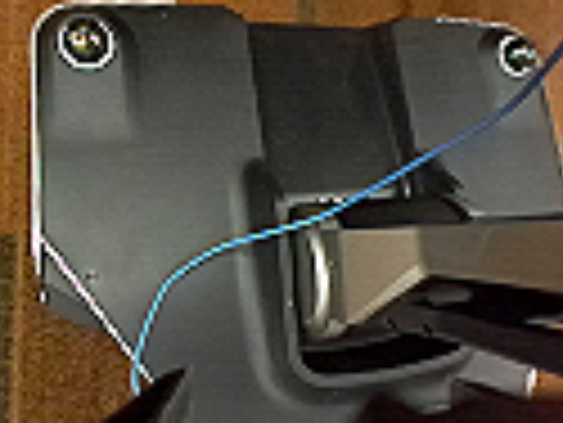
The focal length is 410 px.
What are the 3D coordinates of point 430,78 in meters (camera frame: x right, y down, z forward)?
(0.186, -0.168, 0.534)

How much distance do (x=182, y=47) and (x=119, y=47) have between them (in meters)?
0.07

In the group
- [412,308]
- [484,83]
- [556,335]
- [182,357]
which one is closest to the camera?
[556,335]

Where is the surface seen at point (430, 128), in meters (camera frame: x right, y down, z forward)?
(0.182, -0.103, 0.522)

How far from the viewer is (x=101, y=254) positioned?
1.227 ft

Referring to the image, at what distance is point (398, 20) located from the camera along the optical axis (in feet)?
1.74

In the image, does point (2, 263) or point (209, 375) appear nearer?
point (209, 375)

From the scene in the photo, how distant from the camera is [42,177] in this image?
0.37 meters

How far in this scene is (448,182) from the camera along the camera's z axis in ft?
1.68

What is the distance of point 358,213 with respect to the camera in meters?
0.37

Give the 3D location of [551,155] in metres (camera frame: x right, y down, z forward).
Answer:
(0.353, -0.074, 0.568)

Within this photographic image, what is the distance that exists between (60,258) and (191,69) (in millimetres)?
235

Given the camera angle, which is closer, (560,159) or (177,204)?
(177,204)

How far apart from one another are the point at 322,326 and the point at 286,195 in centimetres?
15.9

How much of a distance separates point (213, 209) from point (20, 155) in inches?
16.31

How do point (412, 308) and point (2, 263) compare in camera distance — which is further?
point (2, 263)

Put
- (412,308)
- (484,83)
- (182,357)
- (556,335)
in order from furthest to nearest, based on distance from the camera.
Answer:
(484,83), (182,357), (412,308), (556,335)

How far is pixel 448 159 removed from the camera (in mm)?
520

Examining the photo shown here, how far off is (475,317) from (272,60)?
0.38 m

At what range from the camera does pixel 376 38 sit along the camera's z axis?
0.54m

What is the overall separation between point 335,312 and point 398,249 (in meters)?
0.09

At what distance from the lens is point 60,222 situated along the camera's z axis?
0.37m

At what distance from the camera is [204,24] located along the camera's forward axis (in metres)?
0.45
